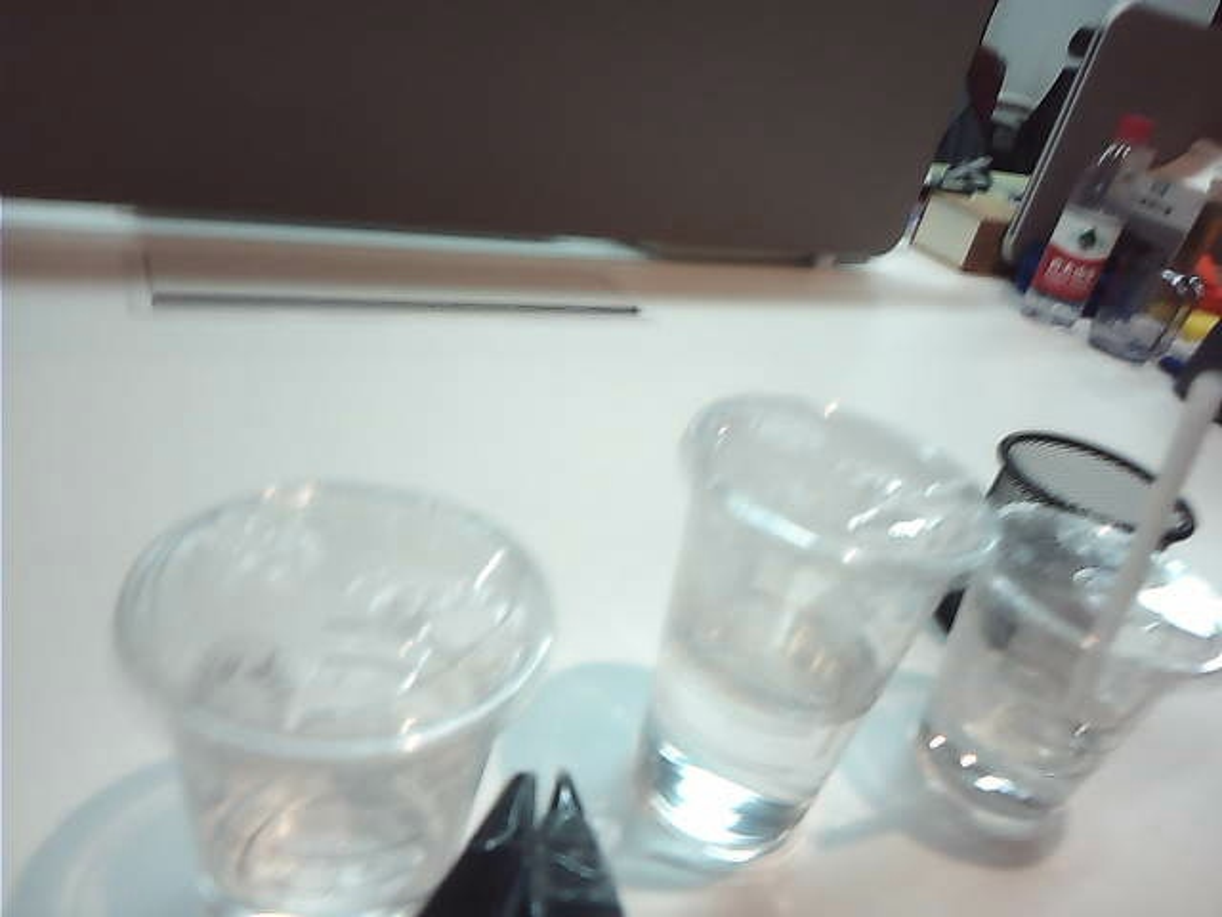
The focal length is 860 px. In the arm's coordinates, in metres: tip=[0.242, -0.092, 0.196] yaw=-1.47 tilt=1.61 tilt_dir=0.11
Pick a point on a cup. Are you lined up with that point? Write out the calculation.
Cup: pixel (333, 640)
Going straight down, the gripper lands: below the image
Gap right in the image ≈ -0.049 m
Gap up in the image ≈ 0.086 m
Image right, in the arm's axes = (cos(yaw), sin(yaw)) = (cos(-1.47), sin(-1.47)) = (0.101, -0.995)
Image up, in the arm's axes = (-sin(yaw), cos(yaw)) = (0.995, 0.101)
Move = gap right × image right + gap up × image up = -0.049 × (0.101, -0.995) + 0.086 × (0.995, 0.101) = (0.081, 0.057) m
Goal = tip + move = (0.242, -0.092) + (0.081, 0.057) = (0.323, -0.035) m
Distance to move = √(0.081² + 0.057²) = 0.099 m
Lined up (within 0.02 m)? 0.099 ≥ 0.02, so no
